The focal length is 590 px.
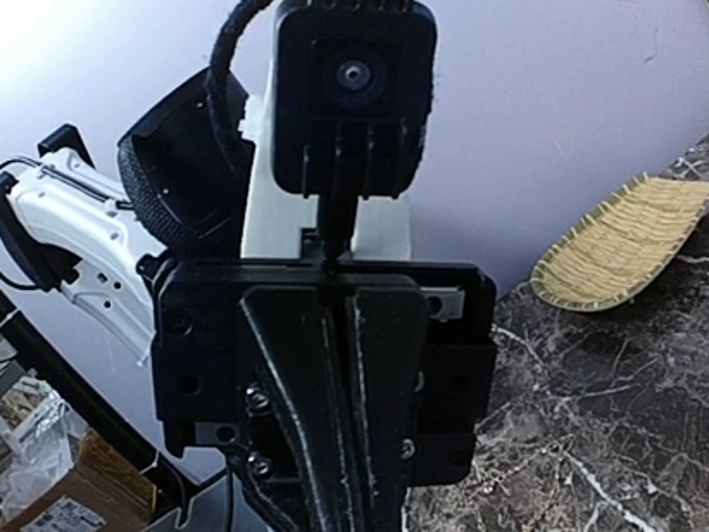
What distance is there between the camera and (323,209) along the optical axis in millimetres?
158

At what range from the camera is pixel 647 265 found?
0.506 m

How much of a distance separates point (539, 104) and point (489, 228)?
16.7 cm

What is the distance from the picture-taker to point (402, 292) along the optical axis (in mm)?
147

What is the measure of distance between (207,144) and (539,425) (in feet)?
1.253

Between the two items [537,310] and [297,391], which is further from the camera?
[537,310]

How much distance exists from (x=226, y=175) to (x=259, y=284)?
83mm

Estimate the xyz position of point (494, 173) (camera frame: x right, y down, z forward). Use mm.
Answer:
(170, -113, 702)

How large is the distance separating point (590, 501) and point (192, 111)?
35.8 centimetres

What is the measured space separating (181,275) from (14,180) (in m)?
0.321

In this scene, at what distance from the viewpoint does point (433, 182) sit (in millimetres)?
698

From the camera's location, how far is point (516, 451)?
1.534 ft

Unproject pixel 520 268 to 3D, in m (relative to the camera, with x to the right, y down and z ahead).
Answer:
(0.213, 0.003, 0.740)

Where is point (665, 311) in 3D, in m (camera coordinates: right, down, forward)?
(0.276, 0.039, 0.476)

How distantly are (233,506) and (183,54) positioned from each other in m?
0.542

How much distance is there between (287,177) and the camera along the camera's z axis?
0.456 feet

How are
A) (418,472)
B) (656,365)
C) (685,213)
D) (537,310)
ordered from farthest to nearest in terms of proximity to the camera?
(537,310)
(685,213)
(656,365)
(418,472)

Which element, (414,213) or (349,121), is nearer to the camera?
(349,121)

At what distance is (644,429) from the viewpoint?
1.292 feet

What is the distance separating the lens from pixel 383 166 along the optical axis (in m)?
0.139

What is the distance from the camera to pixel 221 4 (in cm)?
61.2

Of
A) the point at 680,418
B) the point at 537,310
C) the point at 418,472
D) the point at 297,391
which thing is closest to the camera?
the point at 297,391

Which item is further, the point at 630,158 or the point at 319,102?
the point at 630,158
